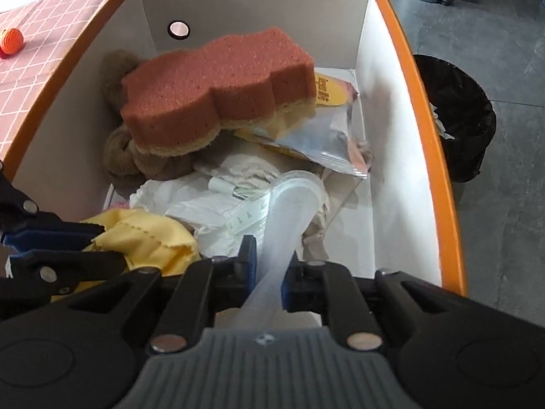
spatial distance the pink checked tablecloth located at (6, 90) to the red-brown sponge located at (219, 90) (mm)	369
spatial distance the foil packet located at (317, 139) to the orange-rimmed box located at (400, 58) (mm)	75
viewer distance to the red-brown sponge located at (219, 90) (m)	0.18
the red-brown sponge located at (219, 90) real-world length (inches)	5
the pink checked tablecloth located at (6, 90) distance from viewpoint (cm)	34
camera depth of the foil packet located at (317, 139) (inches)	8
